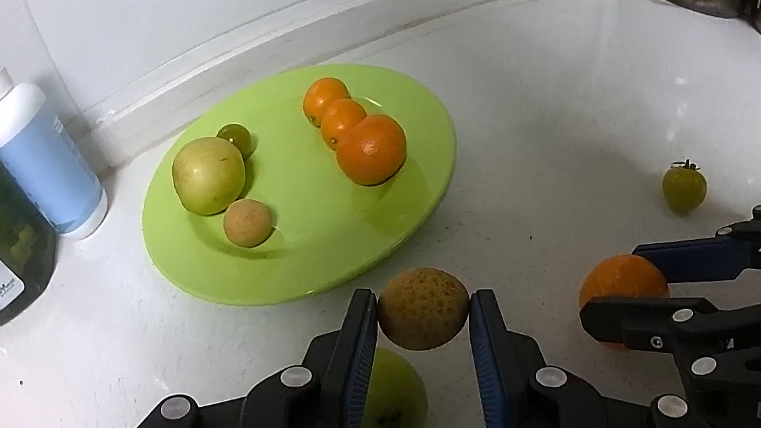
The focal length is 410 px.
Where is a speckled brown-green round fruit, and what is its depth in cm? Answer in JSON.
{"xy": [425, 302], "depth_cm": 11.4}
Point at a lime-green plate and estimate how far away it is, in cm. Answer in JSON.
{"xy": [336, 227], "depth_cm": 23.0}
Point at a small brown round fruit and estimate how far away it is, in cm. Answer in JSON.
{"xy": [248, 221], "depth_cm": 21.3}
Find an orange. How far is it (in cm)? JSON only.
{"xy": [369, 152], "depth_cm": 22.8}
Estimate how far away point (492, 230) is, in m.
0.23
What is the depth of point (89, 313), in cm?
20.3
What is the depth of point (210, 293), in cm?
18.8
